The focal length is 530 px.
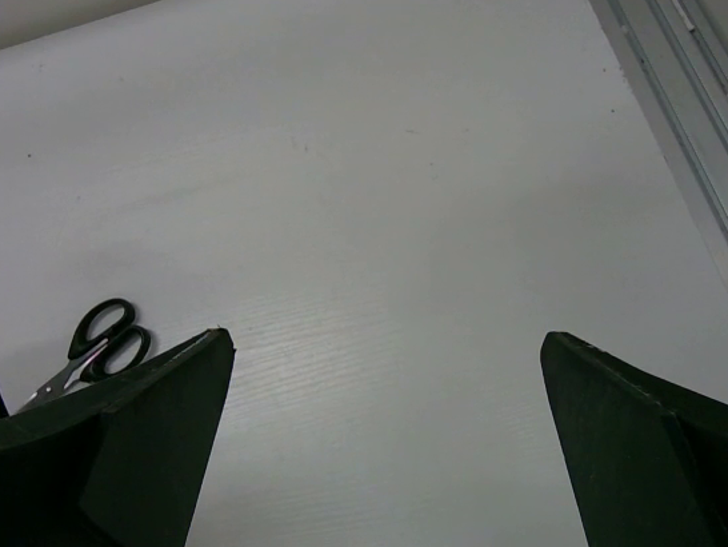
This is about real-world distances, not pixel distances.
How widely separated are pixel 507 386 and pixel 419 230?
5.15 inches

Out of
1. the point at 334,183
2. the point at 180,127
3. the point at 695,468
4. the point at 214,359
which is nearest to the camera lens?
the point at 695,468

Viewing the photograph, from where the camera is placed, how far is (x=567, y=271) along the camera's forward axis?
14.31 inches

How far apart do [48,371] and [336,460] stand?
246 mm

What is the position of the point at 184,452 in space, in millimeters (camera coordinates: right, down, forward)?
(-40, 40, 119)

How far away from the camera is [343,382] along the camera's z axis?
0.369 metres

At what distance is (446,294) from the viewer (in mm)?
376

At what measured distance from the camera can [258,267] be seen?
0.415 metres

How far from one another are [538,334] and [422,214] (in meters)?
0.124

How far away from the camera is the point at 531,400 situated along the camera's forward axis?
33.9 centimetres

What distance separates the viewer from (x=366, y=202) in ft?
1.364

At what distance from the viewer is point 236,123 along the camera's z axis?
0.470 m

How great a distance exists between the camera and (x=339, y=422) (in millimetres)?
360

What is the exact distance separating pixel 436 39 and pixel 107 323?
36.6 centimetres

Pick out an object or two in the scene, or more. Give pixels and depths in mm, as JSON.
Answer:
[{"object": "metal rail", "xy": [708, 126], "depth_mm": 396}, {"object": "table", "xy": [388, 351], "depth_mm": 370}]

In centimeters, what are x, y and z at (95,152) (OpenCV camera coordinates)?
(-24.9, -11.2, 49.1)

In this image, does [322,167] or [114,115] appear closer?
[322,167]

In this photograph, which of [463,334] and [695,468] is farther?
[463,334]
